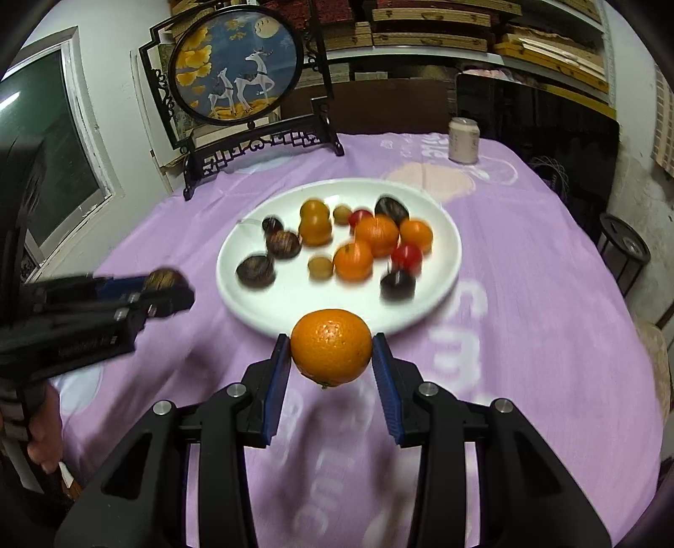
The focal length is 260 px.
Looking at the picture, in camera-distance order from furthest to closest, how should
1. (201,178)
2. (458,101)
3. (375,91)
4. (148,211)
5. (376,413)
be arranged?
1. (148,211)
2. (375,91)
3. (458,101)
4. (201,178)
5. (376,413)

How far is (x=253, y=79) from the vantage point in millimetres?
431

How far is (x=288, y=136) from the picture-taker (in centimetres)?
55.8

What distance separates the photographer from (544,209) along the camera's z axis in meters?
0.287

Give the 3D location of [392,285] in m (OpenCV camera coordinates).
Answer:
(0.049, 0.008, 0.211)

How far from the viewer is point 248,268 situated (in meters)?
0.250

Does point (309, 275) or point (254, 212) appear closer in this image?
point (309, 275)

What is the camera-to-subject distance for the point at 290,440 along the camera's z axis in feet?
0.509

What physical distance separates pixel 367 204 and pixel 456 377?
24.4cm

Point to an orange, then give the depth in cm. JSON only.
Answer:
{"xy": [331, 347], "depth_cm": 10.7}

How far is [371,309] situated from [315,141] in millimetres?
516

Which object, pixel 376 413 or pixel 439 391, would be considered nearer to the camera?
pixel 439 391

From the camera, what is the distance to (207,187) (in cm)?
54.5

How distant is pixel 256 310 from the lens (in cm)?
22.9

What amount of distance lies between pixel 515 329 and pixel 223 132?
5.016 ft

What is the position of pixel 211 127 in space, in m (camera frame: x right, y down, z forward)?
(-0.707, -0.847, 1.196)

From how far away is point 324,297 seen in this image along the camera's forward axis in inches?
9.45

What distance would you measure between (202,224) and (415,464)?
1.426ft
